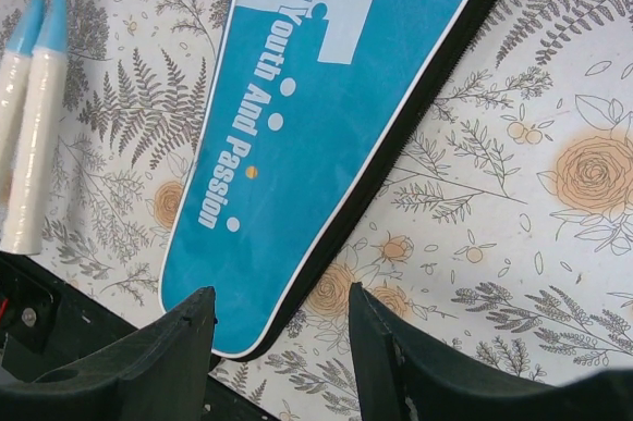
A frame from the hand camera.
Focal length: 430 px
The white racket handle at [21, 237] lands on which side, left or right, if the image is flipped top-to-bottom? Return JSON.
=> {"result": "left"}
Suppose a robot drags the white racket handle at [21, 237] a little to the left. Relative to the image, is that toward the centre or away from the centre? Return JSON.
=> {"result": "away from the centre"}
